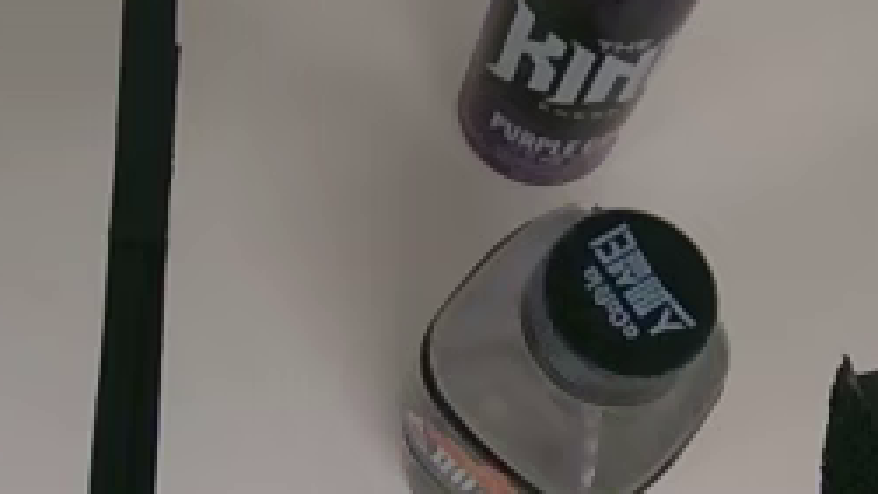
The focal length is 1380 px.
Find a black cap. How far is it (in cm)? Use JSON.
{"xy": [627, 275], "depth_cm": 29.1}
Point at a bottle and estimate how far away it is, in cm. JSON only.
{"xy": [571, 362], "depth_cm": 28.7}
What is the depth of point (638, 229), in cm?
29.5
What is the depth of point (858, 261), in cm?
48.4
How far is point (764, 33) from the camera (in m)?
0.51
